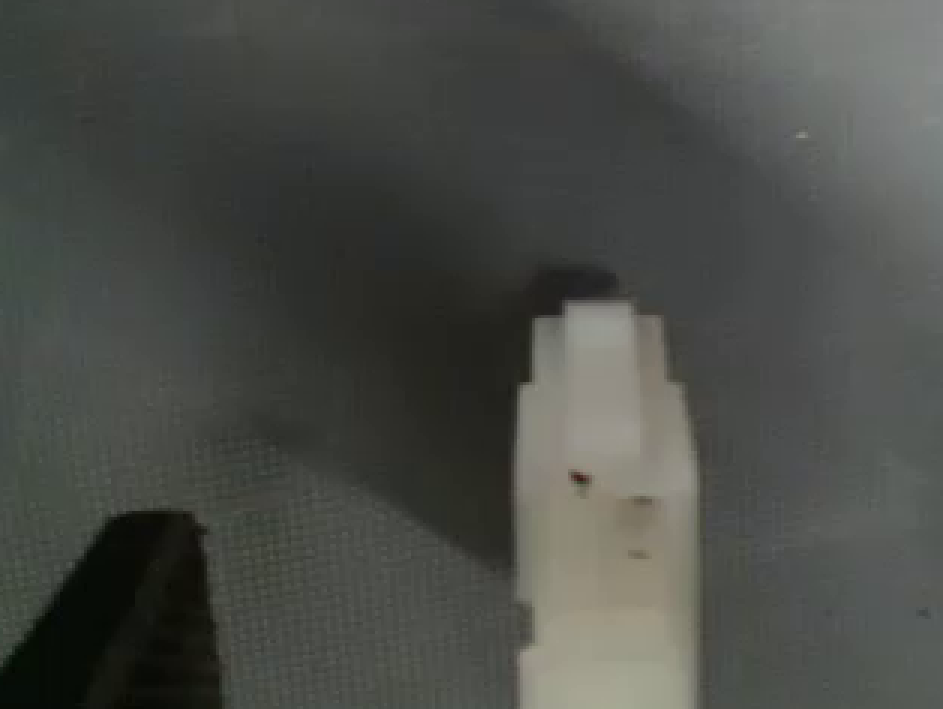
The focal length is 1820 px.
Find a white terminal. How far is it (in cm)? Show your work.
Pixel: (602, 458)
Edges: (518, 540), (698, 540)
Span in pixels = 698 - 518 = 180 px
True span ≈ 1.2 cm
Distance from the camera = focal length * true span / span in pixels = 1820 * 1.2 / 180 = 12.1 cm
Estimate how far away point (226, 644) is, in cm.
15.3
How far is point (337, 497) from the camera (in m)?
0.148
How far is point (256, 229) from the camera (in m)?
0.139
